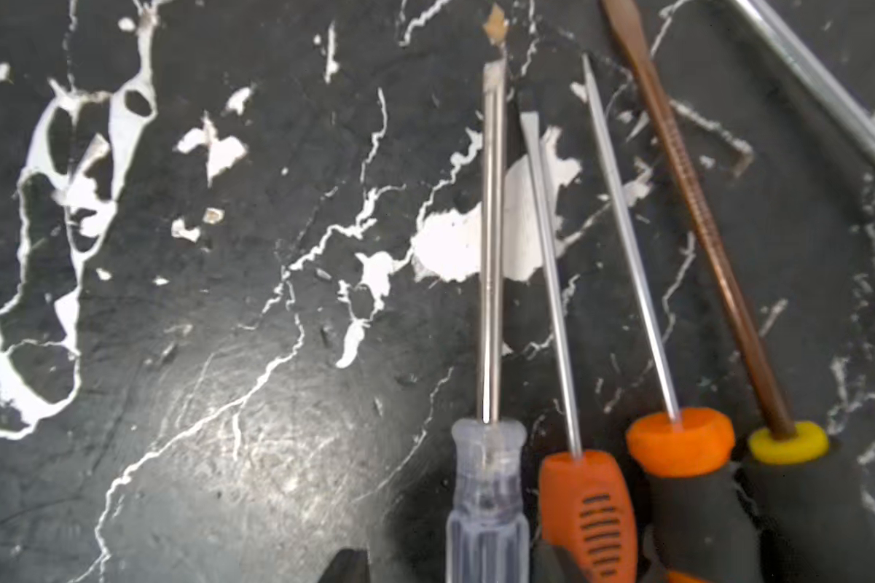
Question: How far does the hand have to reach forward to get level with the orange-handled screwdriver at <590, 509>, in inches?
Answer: 0.3 in

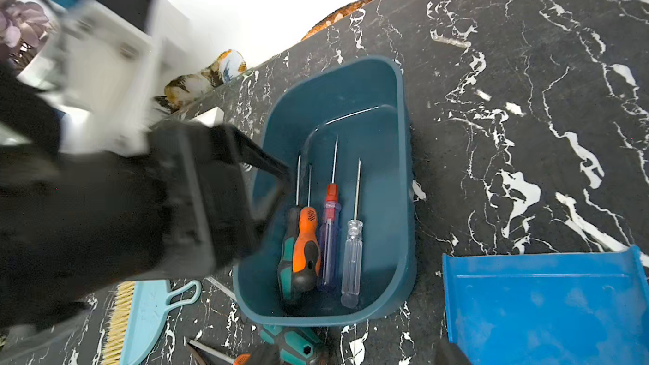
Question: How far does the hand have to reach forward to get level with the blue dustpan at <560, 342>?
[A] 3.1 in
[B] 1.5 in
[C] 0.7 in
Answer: [A]

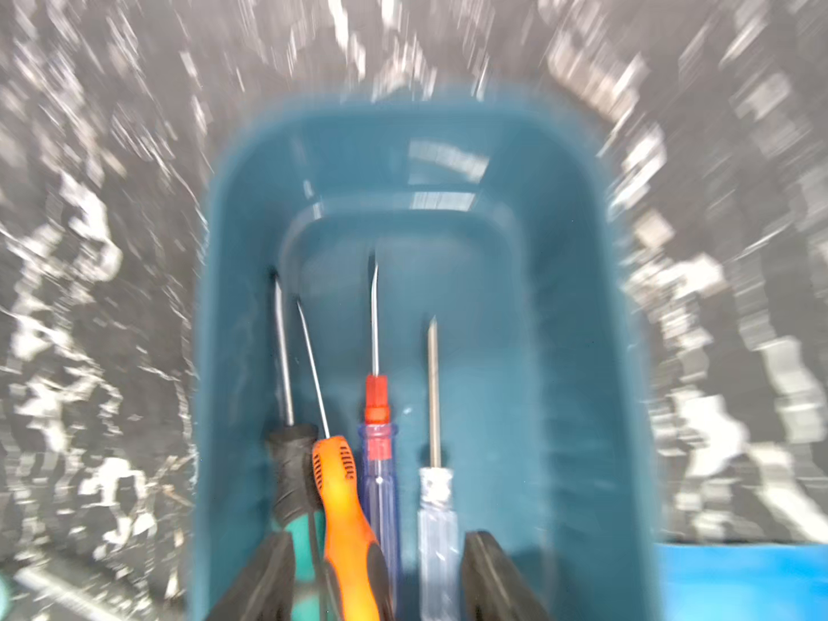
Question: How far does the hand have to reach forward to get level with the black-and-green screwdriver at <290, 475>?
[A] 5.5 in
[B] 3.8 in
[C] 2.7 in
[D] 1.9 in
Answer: [C]

